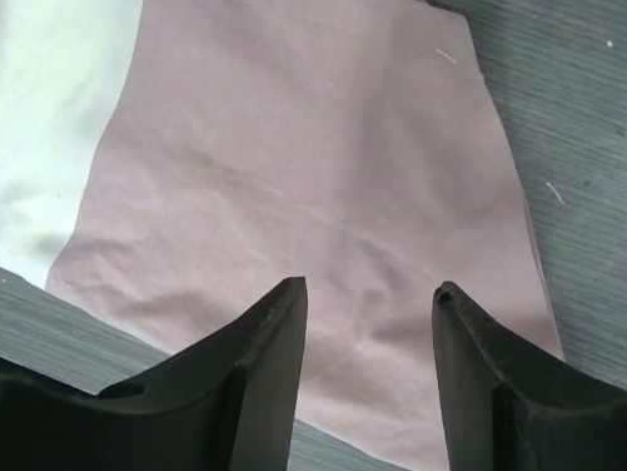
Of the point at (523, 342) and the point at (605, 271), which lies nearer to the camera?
the point at (523, 342)

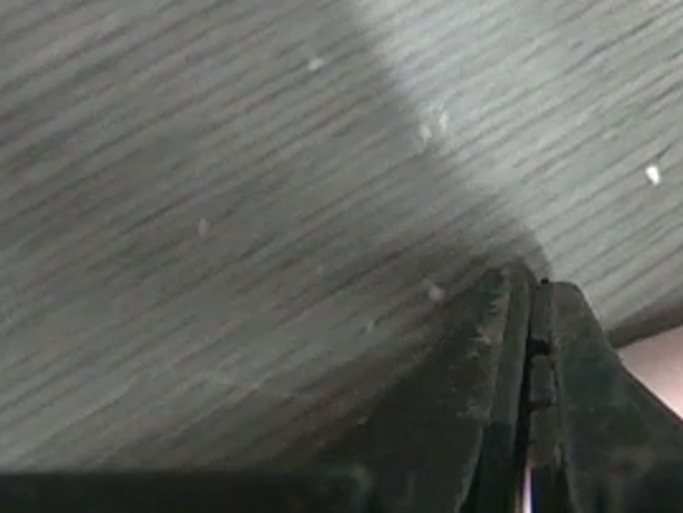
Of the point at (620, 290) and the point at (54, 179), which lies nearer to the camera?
the point at (54, 179)

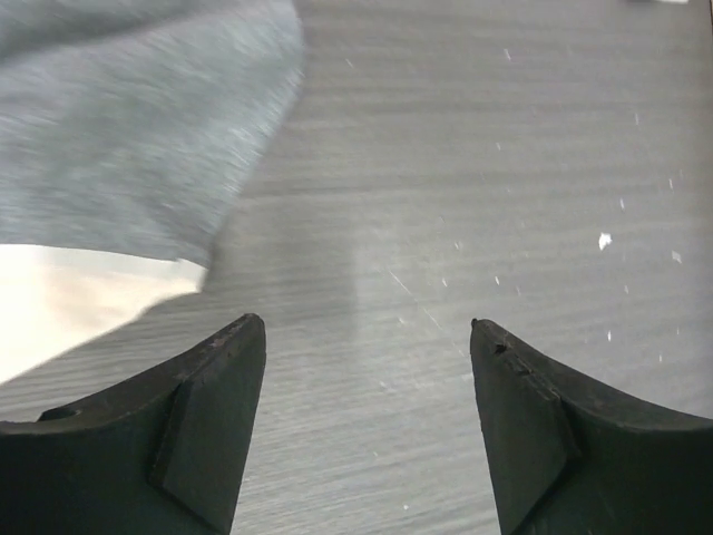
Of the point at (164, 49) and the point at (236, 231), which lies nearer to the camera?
the point at (164, 49)

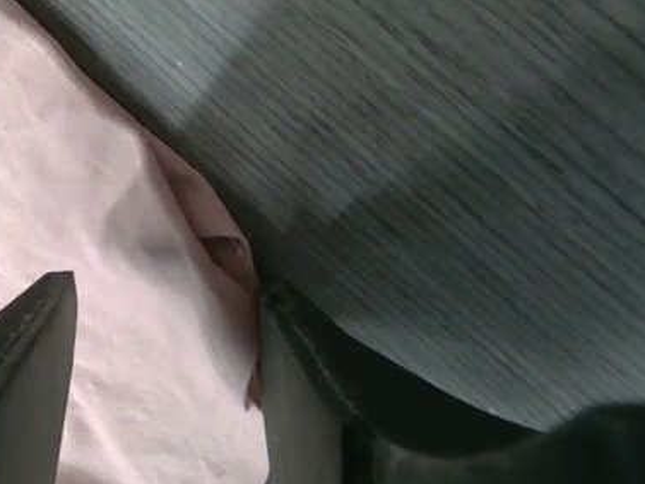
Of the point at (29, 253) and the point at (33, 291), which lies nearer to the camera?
the point at (33, 291)

